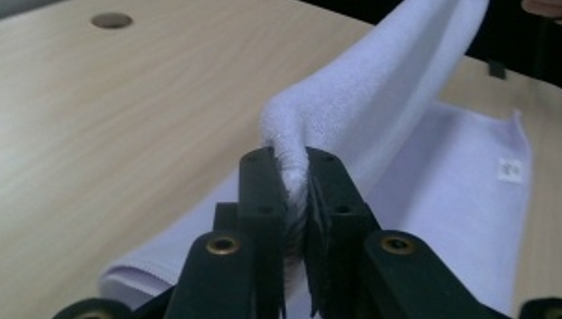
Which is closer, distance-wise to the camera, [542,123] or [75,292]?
[75,292]

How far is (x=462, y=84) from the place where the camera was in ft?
1.635

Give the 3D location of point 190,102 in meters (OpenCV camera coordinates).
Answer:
(-0.086, -0.053, 0.375)

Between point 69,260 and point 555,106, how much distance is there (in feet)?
1.749

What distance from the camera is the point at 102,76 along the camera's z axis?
38.4cm

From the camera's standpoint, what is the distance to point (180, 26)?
0.492 meters

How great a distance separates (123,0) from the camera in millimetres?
526

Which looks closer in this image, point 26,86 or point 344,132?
point 344,132

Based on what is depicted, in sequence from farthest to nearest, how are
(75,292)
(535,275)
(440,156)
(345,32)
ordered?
1. (345,32)
2. (440,156)
3. (535,275)
4. (75,292)

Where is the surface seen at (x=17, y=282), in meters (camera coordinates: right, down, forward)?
(-0.150, 0.070, 0.217)

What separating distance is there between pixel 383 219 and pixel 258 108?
0.157m

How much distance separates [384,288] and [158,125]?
30.9 cm

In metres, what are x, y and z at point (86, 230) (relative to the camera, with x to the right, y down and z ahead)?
(-0.126, 0.046, 0.250)

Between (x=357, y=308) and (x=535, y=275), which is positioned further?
(x=535, y=275)

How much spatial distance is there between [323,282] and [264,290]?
1.2cm

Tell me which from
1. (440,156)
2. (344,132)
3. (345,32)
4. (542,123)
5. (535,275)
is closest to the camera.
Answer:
(344,132)

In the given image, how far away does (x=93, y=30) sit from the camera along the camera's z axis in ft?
1.480

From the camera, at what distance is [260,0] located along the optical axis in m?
0.603

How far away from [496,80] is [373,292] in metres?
0.530

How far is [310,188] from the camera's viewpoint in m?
0.094

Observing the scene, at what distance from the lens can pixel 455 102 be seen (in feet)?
1.511

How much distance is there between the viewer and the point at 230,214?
3.45 inches

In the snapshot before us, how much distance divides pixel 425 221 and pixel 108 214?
9.06 inches
